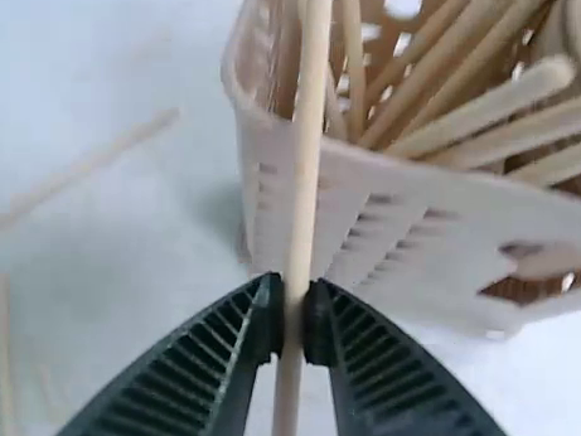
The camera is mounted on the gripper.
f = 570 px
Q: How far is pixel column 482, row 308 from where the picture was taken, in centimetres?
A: Approx. 23.9 centimetres.
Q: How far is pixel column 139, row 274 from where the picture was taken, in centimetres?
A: Approx. 27.2 centimetres.
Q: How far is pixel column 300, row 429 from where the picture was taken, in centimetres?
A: Approx. 25.0 centimetres.
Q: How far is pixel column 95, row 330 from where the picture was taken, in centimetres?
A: Approx. 26.0 centimetres.
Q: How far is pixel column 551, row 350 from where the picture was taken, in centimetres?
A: Approx. 27.3 centimetres.
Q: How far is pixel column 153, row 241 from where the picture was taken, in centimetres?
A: Approx. 28.0 centimetres.
